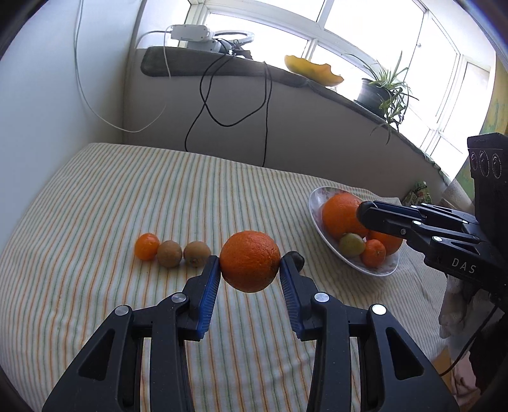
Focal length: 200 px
After a left-right flip of the image, is the potted plant to the right or left of the large orange at (249, 259)?

left

Counting pixel rows from the top of the image, which of the large orange at (249, 259) or the potted plant has the higher row index?

the large orange

Assuming they are the same real size, which would fill less of this camera's frame, the large orange at (249, 259) or the potted plant?

the potted plant

If both were identical tools, which would look smaller to this wrist camera, the large orange at (249, 259) or the potted plant?

the potted plant

Moving your eyes upward from the bottom of the picture, which do you hit first: the large orange at (249, 259) or the potted plant?

the large orange

Would you need to subtract from the potted plant's x-coordinate to reach the centre's x?

yes

